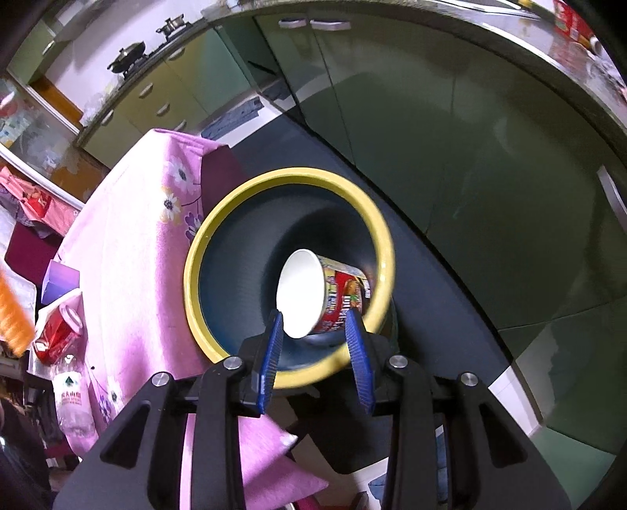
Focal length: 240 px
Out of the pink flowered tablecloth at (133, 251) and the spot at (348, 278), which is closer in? The pink flowered tablecloth at (133, 251) is nearer the lens.
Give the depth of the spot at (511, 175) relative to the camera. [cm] It's about 26.3cm away.
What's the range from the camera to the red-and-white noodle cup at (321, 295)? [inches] About 12.1in from the camera.
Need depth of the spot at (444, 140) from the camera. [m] Around 0.365m.
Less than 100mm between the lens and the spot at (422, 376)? yes
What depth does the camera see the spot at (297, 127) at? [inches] Roughly 49.6in.
